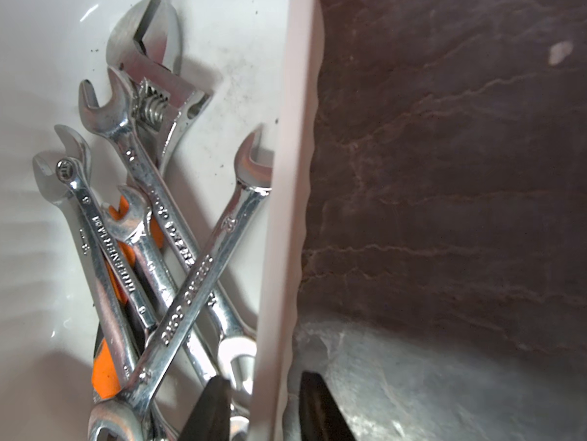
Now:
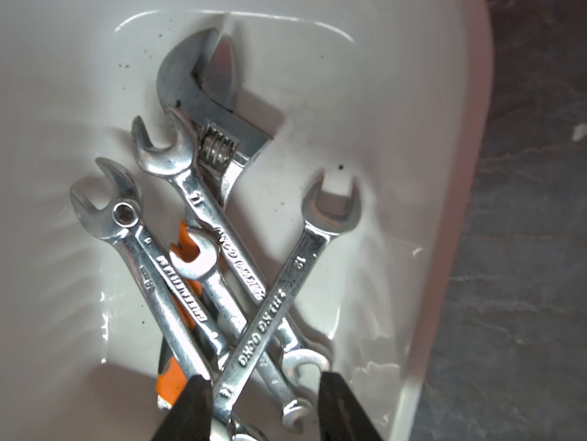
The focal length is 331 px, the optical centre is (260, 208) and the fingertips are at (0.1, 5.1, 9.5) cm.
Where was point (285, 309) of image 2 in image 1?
[214, 278]
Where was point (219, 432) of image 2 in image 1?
[132, 430]
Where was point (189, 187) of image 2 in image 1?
[124, 144]
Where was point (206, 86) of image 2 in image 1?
[147, 49]
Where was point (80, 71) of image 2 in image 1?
[51, 51]
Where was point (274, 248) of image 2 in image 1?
[214, 215]
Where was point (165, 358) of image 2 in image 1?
[99, 340]
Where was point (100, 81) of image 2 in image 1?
[71, 63]
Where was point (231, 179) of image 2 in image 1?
[171, 141]
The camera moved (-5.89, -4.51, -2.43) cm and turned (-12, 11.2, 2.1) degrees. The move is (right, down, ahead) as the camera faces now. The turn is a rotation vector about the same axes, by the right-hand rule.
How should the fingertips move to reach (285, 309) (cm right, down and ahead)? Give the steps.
In image 1: (214, 278)
Lens distortion: small
Corrected for the turn = (214, 278) rotated by (12, -11.2, -2.1) degrees = (148, 212)
Parallax in x = 148 − 285 = -137 px
Pixels from centre = 148 − 260 = -112 px
Depth = (focal length × move right − pixels from centre × move ahead) ÷ parallax = (331 × (-5.89) − (-112) × (-2.43)) ÷ (-137) = (-1949.59 − 272.16) ÷ (-137) = -2221.75 ÷ (-137) = 16.2 cm
Right of the camera ≈ 1.3 cm
Down from the camera ≈ 4.6 cm
From the fingertips = (right, down, depth) − fingertips = (1.3, 4.6, 16.2) − (0.1, 5.1, 9.5) = (1.2, -0.5, 6.7) cm
Between the fingers? no
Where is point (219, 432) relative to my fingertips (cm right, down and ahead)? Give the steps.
In image 1: (132, 430)
Lens distortion: small
Corrected for the turn = (132, 430) rotated by (12, -11.2, -2.1) degrees = (78, 361)
Parallax in x = 78 − 219 = -141 px
Pixels from centre = 78 − 260 = -182 px
Depth = (focal length × move right − pixels from centre × move ahead) ÷ parallax = (331 × (-5.89) − (-182) × (-2.43)) ÷ (-141) = (-1949.59 − 442.26) ÷ (-141) = -2391.85 ÷ (-141) = 17.0 cm
Right of the camera ≈ -2.1 cm
Down from the camera ≈ 10.8 cm
From the fingertips = (right, down, depth) − fingertips = (-2.1, 10.8, 17.0) − (0.1, 5.1, 9.5) = (-2.2, 5.7, 7.5) cm
Between the fingers? no
